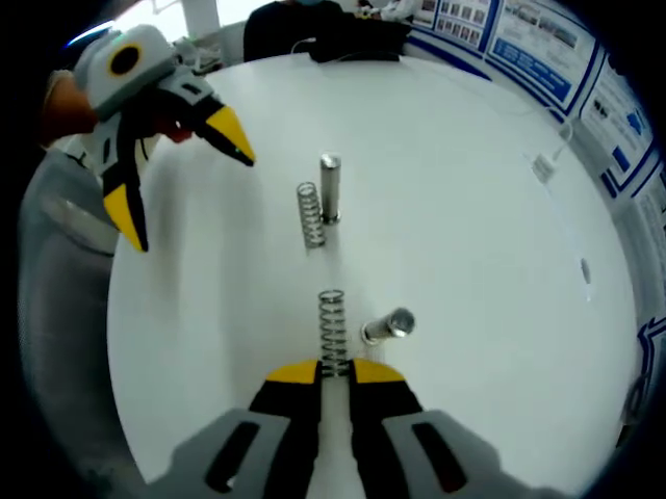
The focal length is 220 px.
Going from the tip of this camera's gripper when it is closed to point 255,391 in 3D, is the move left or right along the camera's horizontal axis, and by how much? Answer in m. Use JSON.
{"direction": "left", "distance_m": 0.056}

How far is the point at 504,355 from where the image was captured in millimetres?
123

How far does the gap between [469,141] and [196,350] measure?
1.226ft

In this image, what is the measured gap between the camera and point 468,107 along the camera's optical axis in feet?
0.94

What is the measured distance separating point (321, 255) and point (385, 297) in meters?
0.05

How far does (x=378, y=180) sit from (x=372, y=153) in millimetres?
39

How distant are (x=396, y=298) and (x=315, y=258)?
0.06 meters

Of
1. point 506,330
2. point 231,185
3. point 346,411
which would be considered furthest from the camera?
point 231,185

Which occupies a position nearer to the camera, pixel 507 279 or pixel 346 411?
pixel 346 411

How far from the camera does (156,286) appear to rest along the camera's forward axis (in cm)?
13.6

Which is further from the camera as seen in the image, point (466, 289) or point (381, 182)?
point (381, 182)

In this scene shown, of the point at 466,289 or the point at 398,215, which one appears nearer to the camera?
the point at 466,289

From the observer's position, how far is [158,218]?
16.3cm

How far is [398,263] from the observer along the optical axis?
15.2 centimetres

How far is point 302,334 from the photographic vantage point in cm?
13.1

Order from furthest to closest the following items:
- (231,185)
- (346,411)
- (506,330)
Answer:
(231,185) → (506,330) → (346,411)

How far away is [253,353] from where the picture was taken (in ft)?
0.41

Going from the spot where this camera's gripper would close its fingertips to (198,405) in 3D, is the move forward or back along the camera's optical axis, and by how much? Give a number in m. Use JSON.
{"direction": "back", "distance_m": 0.022}

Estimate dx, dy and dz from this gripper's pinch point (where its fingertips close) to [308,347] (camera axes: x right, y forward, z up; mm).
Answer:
(-22, 2, 5)

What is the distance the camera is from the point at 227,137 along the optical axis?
110 millimetres

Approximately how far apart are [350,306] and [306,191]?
3.81 inches

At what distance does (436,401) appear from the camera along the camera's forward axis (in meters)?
0.11

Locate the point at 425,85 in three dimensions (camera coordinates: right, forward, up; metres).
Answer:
(0.174, 0.309, 0.338)

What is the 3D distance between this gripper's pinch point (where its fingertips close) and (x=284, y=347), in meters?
0.04

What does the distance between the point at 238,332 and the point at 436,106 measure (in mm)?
394

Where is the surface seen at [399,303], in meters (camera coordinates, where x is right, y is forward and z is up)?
(0.042, 0.141, -0.031)

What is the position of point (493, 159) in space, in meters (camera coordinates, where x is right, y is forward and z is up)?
(0.212, 0.218, 0.131)
